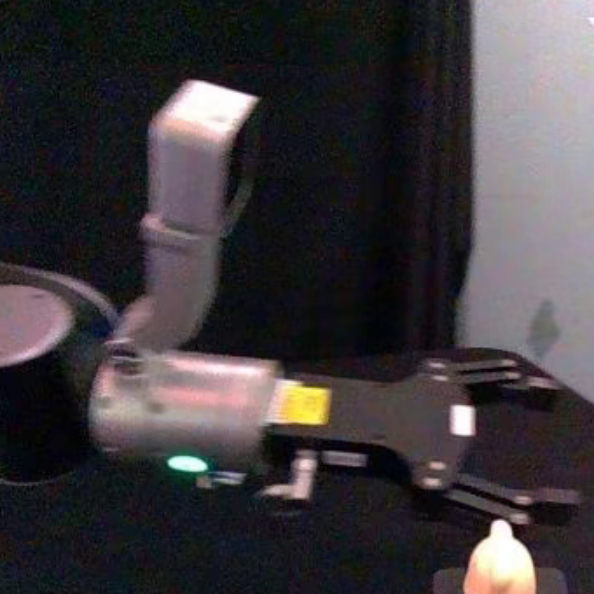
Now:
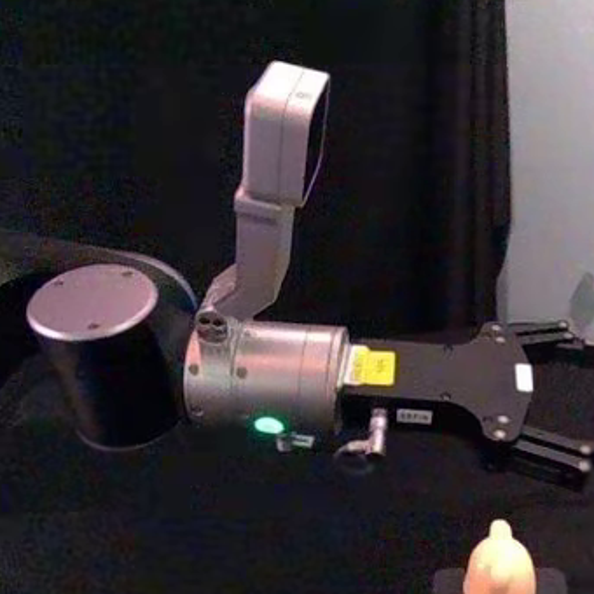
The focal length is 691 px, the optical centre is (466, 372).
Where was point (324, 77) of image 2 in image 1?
[246, 99]
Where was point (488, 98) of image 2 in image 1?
[453, 118]
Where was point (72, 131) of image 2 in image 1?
[16, 132]
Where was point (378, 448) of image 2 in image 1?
[303, 492]
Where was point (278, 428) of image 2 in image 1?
[197, 466]
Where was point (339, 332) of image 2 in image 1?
[269, 366]
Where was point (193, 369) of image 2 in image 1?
[103, 402]
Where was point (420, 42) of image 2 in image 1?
[385, 58]
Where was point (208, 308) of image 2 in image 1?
[121, 338]
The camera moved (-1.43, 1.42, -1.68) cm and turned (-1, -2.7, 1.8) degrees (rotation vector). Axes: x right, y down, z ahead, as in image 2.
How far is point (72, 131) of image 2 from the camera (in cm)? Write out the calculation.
In image 1: (16, 132)
Lens distortion: too large to triangulate
Depth by eye ≈ 79.5 cm
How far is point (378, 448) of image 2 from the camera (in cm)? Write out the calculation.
In image 1: (303, 492)
Lens distortion: small
Corrected for the turn = (303, 492) rotated by (1, 2.7, -1.8) degrees = (341, 483)
Shift in x = 341 − 378 = -37 px
Pixels from centre = 341 − 466 = -125 px
Depth = (focal length × move right − pixels from centre × move ahead) ÷ shift = (691 × (-1.43) − (-125) × (-1.68)) ÷ (-37) = (-988.13 − 210) ÷ (-37) = -1198.13 ÷ (-37) = 32.4 cm
